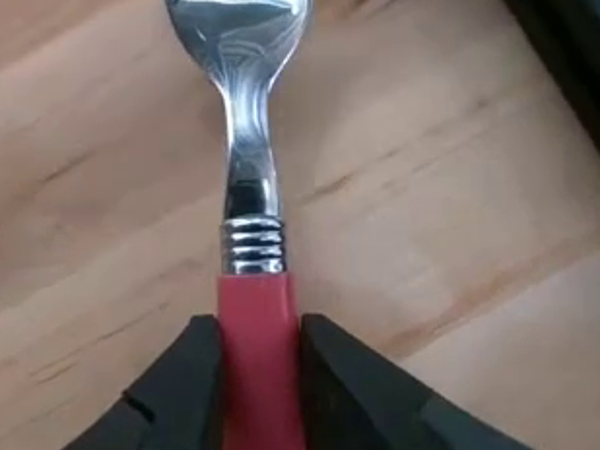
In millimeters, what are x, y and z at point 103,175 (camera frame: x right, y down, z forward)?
(-40, -10, 124)

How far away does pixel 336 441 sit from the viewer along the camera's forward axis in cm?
8.0

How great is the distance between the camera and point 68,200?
0.403 ft

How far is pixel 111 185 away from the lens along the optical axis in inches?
4.88

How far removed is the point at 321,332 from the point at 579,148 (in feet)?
0.229

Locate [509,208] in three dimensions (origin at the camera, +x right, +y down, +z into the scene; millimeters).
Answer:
(40, -3, 131)

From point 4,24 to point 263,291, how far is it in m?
0.081

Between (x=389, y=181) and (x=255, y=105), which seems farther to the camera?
(x=389, y=181)

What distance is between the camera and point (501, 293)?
0.130 metres

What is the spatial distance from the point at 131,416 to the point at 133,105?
0.076 meters

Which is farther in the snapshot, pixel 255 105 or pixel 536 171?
pixel 536 171

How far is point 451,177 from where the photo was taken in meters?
0.130

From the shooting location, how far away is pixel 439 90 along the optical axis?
13.1 centimetres

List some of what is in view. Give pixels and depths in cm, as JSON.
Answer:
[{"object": "pink-handled fork", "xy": [237, 0], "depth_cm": 10.5}]

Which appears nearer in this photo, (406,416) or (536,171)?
(406,416)

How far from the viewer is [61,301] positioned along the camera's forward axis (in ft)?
0.398

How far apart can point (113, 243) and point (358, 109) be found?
0.184ft

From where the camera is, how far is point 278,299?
0.098 m
